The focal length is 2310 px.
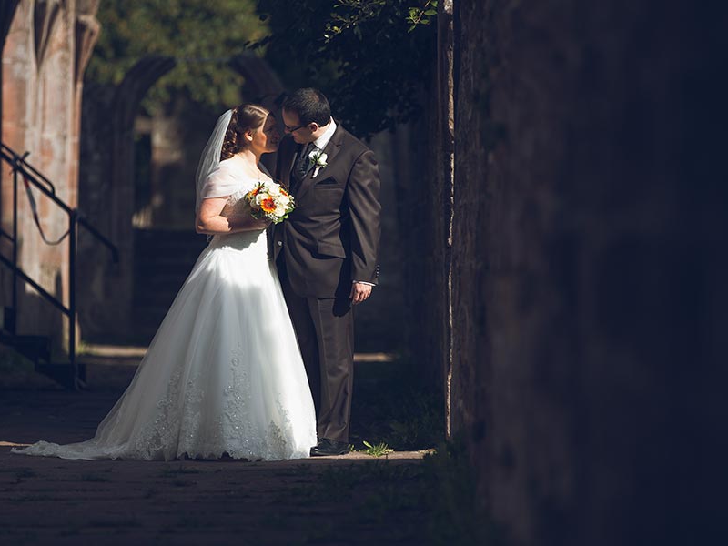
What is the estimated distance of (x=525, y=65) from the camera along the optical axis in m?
6.73

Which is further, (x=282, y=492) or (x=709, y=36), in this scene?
(x=282, y=492)

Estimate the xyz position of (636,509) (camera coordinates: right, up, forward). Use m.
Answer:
(0.55, -0.48, 4.66)

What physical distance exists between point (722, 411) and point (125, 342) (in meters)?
25.9

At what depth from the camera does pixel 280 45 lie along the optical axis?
16239 mm

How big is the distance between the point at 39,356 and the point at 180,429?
767 cm

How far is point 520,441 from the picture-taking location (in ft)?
21.7

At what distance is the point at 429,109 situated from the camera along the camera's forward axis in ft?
55.2

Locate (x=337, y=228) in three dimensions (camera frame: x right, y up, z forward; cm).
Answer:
(-14, 24, 1235)

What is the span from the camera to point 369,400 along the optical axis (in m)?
16.9

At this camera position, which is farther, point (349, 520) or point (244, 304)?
point (244, 304)

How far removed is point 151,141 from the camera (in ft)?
183

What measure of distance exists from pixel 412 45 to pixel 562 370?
33.8 ft

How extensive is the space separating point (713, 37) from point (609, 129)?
2.55ft

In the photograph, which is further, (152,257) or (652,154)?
(152,257)

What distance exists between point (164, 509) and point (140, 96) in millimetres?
23277

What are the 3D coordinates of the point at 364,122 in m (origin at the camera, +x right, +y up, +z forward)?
(0.00, 1.11, 17.07)

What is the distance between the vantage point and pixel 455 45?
12.9m

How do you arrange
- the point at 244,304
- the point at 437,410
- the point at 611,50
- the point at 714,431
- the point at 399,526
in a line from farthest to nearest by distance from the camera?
the point at 437,410, the point at 244,304, the point at 399,526, the point at 611,50, the point at 714,431

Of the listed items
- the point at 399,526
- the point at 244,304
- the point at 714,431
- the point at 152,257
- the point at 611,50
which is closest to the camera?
the point at 714,431

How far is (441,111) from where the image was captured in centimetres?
1379

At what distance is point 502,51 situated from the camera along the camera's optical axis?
26.0 ft

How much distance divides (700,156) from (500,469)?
10.1ft
